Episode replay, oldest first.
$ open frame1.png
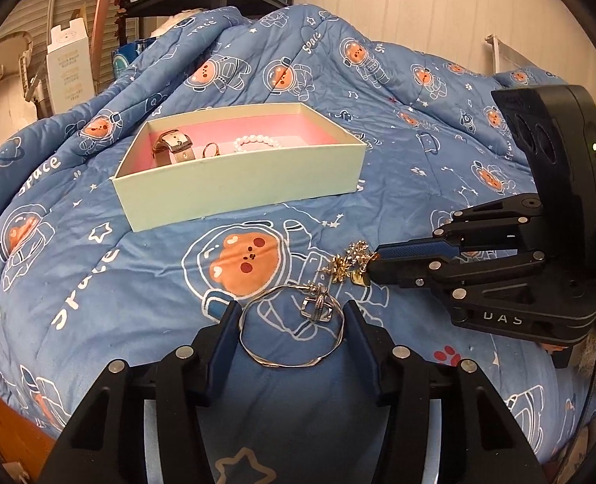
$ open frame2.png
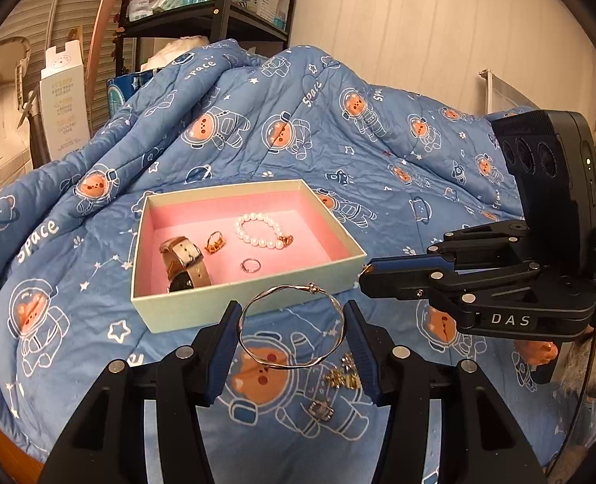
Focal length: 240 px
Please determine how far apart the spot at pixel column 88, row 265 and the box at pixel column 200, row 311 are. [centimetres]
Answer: 15.4
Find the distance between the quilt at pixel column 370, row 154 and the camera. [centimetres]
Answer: 50.8
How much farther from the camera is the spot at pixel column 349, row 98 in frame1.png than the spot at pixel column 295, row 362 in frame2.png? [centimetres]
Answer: 25.8
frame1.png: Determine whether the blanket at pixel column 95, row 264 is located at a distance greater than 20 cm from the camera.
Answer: No
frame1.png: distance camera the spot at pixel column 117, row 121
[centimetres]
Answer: 24.8
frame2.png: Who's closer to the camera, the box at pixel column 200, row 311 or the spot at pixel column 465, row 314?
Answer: spot at pixel column 465, row 314
